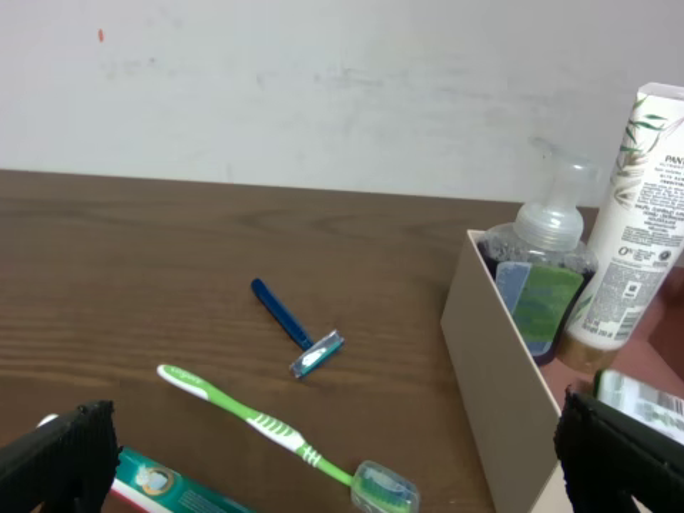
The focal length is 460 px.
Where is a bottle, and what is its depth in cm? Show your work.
Location: (542, 264)
Edge pixels: (492, 228), (592, 277)
Size in pixels = √((592 - 492)² + (277 - 228)²) = 111 px
Physical size ≈ 7.3 cm
Depth = focal length × physical size / size in pixels = 460 × 7.3 / 111 = 30.3 cm
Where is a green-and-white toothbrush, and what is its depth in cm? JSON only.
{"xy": [384, 492], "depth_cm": 24.0}
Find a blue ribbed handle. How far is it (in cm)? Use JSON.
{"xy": [265, 297], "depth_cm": 39.0}
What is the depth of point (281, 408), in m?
0.30
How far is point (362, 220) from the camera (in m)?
0.55
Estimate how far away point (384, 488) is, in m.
0.24
